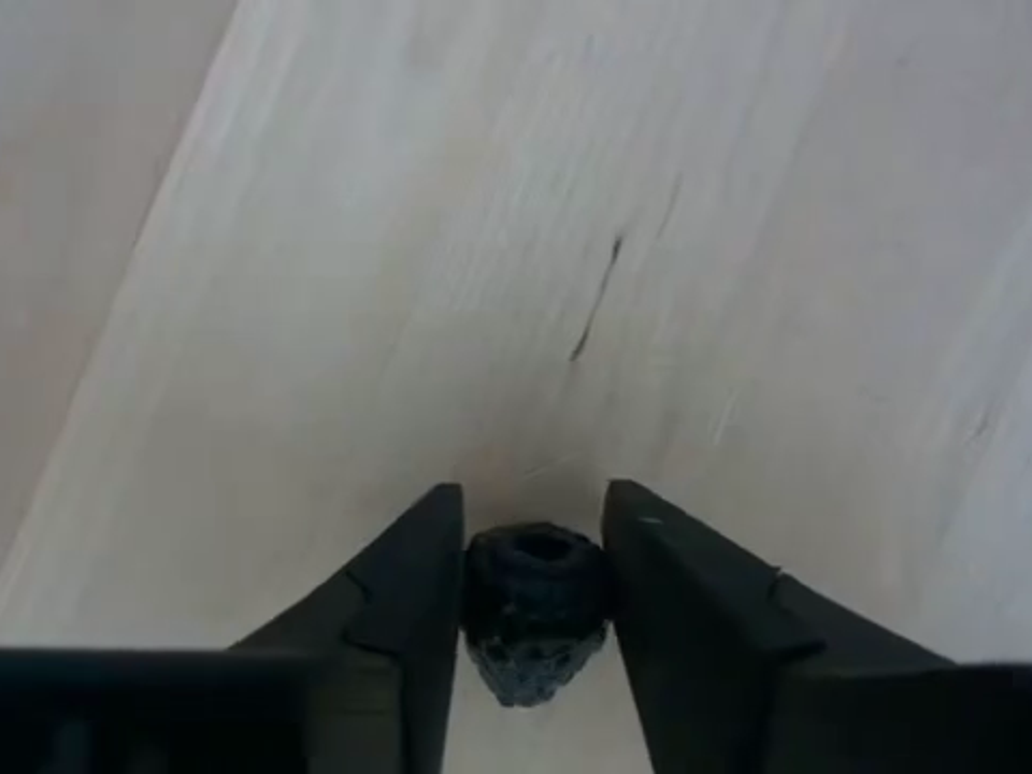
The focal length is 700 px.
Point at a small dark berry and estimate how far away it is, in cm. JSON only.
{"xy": [534, 603], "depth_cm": 8.7}
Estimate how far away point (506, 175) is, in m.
0.108
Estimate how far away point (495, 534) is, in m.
0.096
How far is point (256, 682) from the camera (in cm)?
4.0
